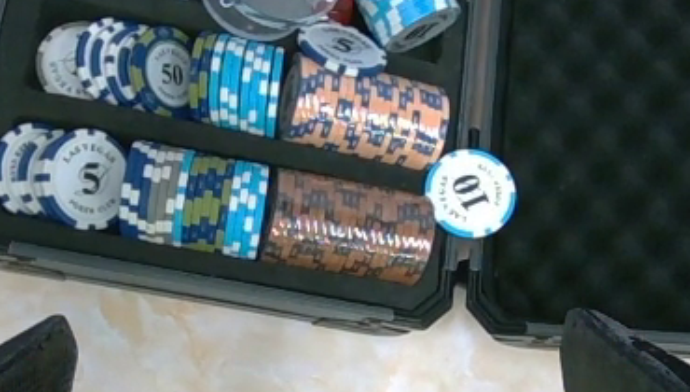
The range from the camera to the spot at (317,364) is 14.8 inches.
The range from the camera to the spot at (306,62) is 13.3 inches.
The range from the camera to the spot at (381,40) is 14.2 inches.
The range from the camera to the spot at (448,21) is 14.7 inches.
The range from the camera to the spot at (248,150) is 13.1 inches.
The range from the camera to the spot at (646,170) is 14.1 inches.
